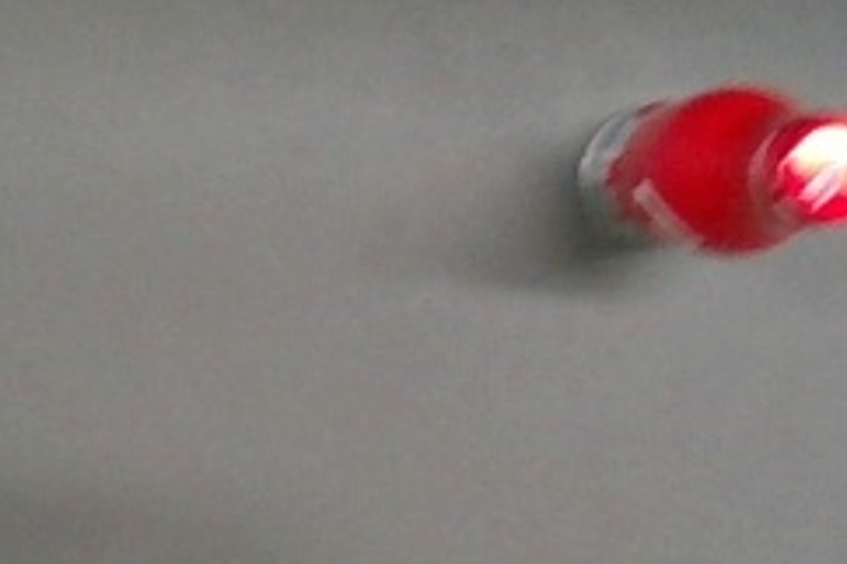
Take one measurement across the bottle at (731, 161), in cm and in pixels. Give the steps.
Actual size ≈ 4.9 cm
Opposite edges: (731, 85), (731, 253)
Apparent size = 253 - 85 = 168 px
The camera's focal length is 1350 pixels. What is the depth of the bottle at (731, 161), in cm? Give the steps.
Depth = focal length * actual size / apparent size = 1350 * 4.9 / 168 = 39.4 cm
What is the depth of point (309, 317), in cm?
52.0
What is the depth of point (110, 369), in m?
0.519
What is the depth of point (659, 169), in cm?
41.1
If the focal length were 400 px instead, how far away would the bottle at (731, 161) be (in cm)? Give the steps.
Depth = focal length * actual size / apparent size = 400 * 4.9 / 168 = 11.7 cm
